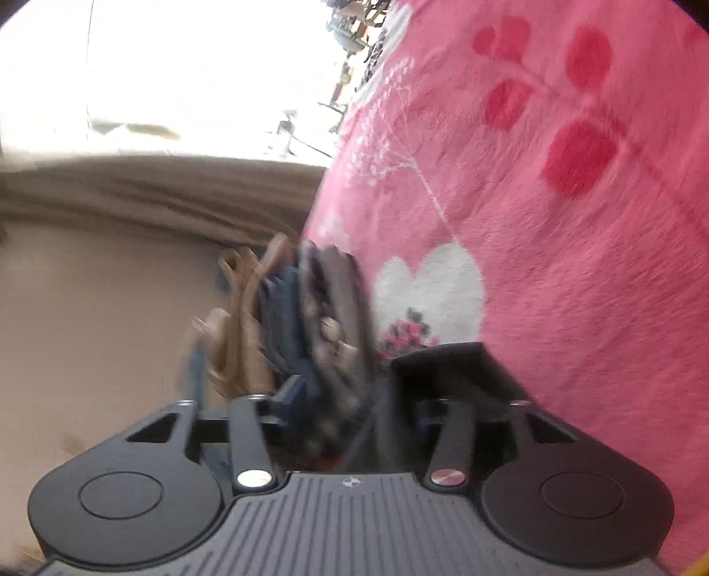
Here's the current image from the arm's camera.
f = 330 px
### Which is further off, the white heart located at (430, 284) or pixel (256, 433)?
The white heart located at (430, 284).

### Of the two, the pink blanket located at (554, 275) and pixel (385, 310), which is closest to the camera?
The pink blanket located at (554, 275).

### How far into the scene is pixel (531, 115), counting from the camera? Roughly is fine.
Approximately 159 mm.

### camera to pixel (449, 440) distance pls
Roughly is fine.
Approximately 70 mm.

### What's the camera's distance to pixel (432, 46)? Roughly is fine.
Approximately 267 mm.

### Quick one: pixel (561, 72) or pixel (324, 368), which is farther out from the camera?
Pixel (324, 368).

